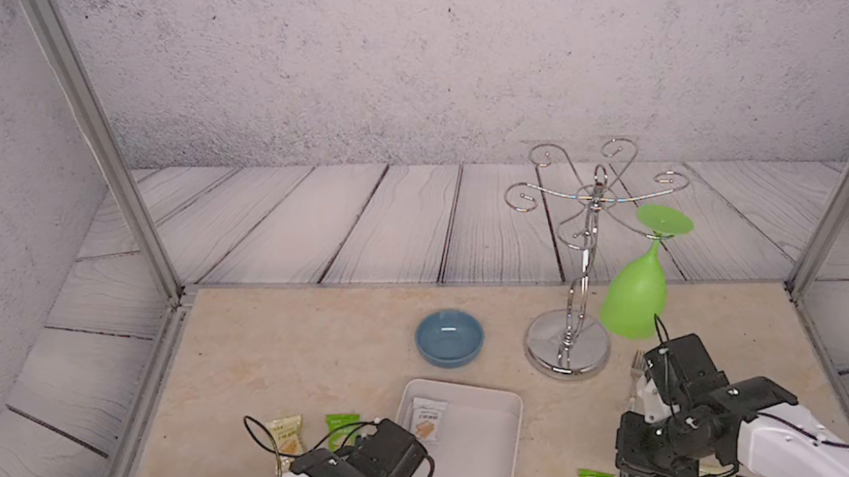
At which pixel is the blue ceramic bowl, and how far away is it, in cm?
(447, 339), 114.2 cm
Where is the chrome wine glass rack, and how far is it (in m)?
(569, 344), 1.126 m
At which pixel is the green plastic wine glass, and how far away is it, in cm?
(633, 295), 89.8 cm
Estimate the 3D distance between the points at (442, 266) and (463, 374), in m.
0.240
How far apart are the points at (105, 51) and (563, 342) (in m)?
0.816
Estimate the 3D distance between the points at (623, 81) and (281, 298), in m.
0.695
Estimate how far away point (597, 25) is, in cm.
91.8
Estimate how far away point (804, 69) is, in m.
0.966
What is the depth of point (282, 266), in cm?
124.5
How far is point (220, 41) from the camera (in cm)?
93.1
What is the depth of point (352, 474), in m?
0.631
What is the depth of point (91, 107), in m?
0.974
